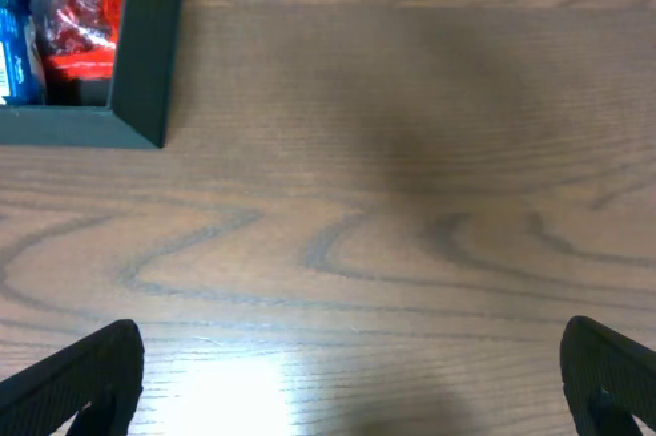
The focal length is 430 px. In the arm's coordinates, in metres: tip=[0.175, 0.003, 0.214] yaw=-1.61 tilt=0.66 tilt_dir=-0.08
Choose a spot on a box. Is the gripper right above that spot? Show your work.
Box: at (119, 118)
Spot straight below the gripper: (336, 313)
Offset right in the picture ~ -0.134 m
Offset up in the picture ~ 0.116 m
Picture right, in the arm's axes = (cos(yaw), sin(yaw)) = (cos(-1.61), sin(-1.61)) = (-0.039, -0.999)
Picture up, in the arm's axes = (-sin(yaw), cos(yaw)) = (0.999, -0.039)
Move = offset right * picture right + offset up * picture up = -0.134 * (-0.039, -0.999) + 0.116 * (0.999, -0.039) = (0.121, 0.129) m
Target = tip + move = (0.175, 0.003) + (0.121, 0.129) = (0.296, 0.132) m
Length of the move = sqrt(0.121**2 + 0.129**2) = 0.177 m
Lined up (within 0.02 m)? 0.177 >= 0.02, so no
